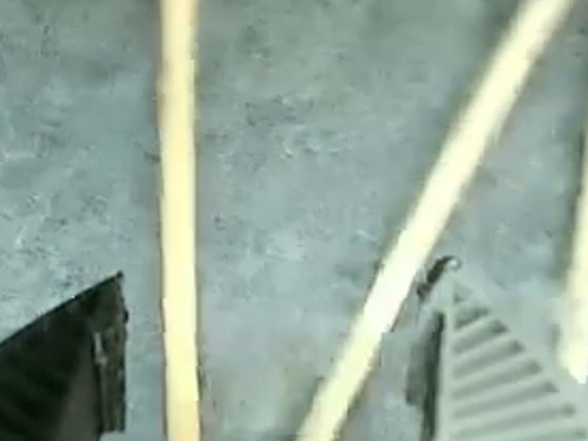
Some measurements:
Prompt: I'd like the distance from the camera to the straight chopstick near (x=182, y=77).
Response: The camera is 17 cm from the straight chopstick near (x=182, y=77).

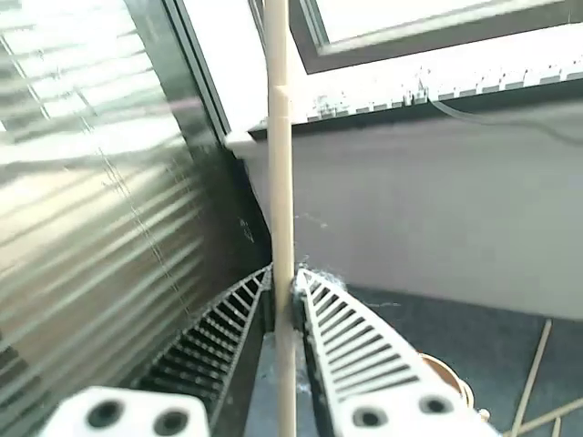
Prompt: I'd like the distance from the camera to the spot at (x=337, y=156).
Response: The camera is 64 cm from the spot at (x=337, y=156).

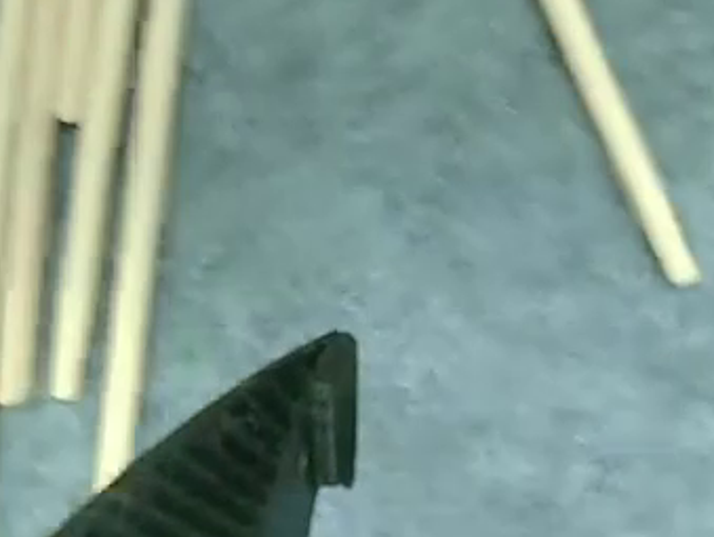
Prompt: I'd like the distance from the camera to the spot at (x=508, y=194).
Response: The camera is 17 cm from the spot at (x=508, y=194).

